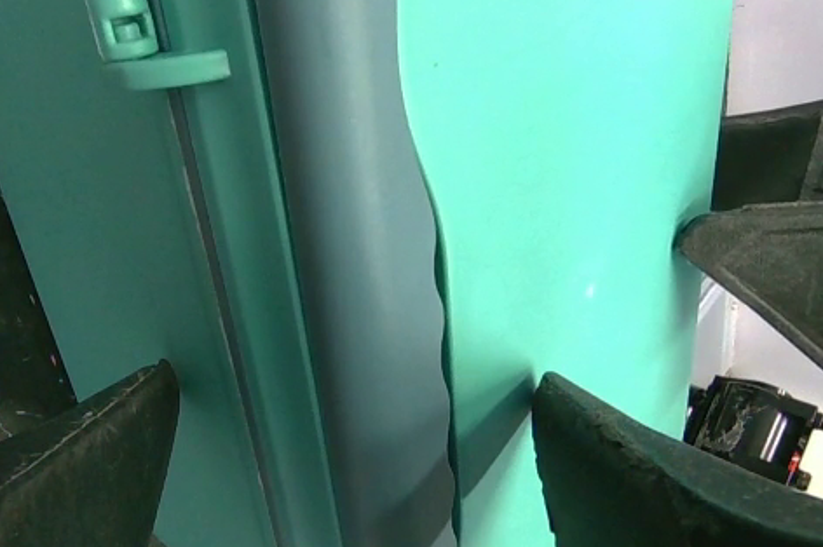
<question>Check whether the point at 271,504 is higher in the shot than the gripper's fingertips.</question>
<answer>No</answer>
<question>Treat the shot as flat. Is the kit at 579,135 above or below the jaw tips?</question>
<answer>Above</answer>
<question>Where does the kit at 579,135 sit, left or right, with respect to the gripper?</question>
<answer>Right</answer>
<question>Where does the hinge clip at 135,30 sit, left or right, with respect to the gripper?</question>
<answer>Left</answer>
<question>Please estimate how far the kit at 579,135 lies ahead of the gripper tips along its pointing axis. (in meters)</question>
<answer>Approximately 0.028 m</answer>
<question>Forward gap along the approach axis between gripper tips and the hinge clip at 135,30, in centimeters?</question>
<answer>Approximately 0.7 cm</answer>
